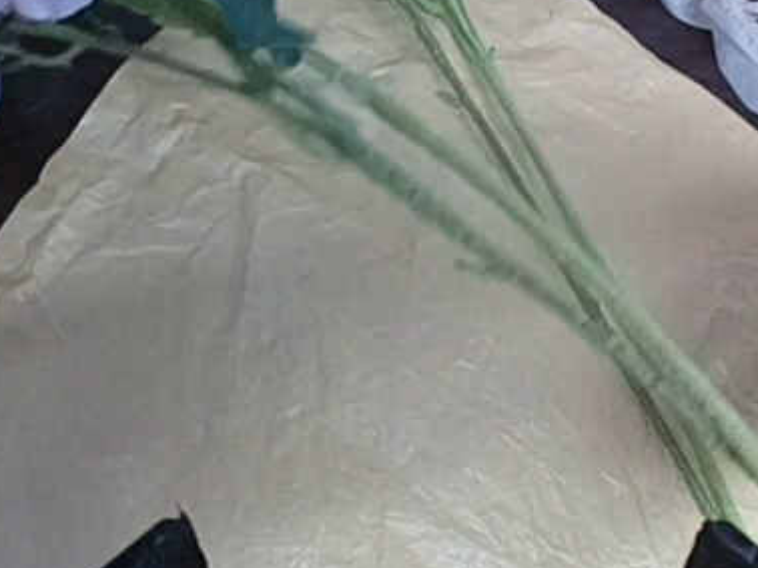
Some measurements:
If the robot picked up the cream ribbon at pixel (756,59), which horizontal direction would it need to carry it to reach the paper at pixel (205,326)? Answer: left
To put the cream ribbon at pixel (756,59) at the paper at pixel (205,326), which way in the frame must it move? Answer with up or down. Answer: down
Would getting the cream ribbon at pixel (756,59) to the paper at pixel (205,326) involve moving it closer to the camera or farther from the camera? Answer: closer
